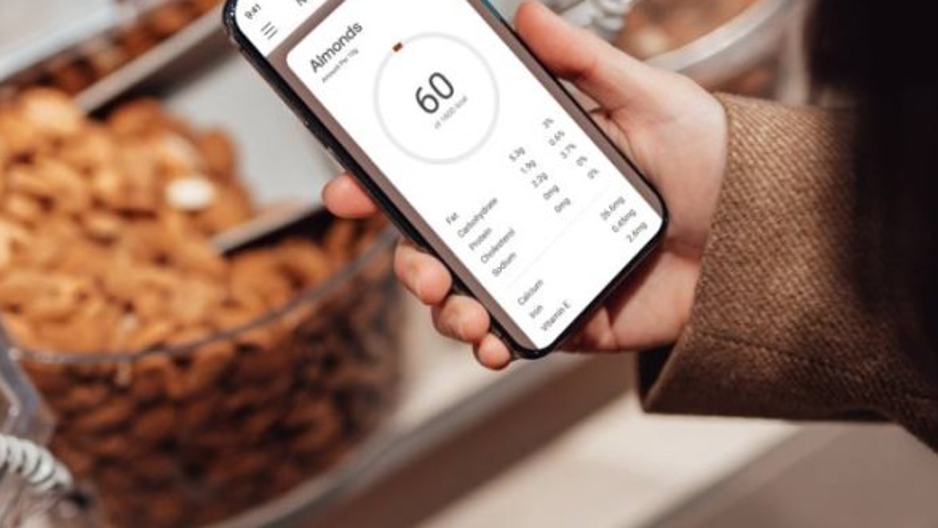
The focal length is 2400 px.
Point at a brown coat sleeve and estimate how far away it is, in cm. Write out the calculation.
Pixel: (790, 292)
Endpoints: (767, 104), (802, 416)
Size in the image = √((802 - 767)² + (416 - 104)²) = 314 px
Physical size ≈ 10.7 cm
Depth = focal length × physical size / size in the image = 2400 × 10.7 / 314 = 81.8 cm
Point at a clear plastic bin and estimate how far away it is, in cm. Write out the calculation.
Pixel: (229, 412)
Endpoints: (77, 477), (398, 336)
Size in the image = √((398 - 77)² + (477 - 336)²) = 351 px
Physical size ≈ 13.4 cm
Depth = focal length × physical size / size in the image = 2400 × 13.4 / 351 = 91.6 cm
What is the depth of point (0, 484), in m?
0.837
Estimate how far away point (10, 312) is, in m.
0.898
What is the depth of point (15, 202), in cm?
93.7
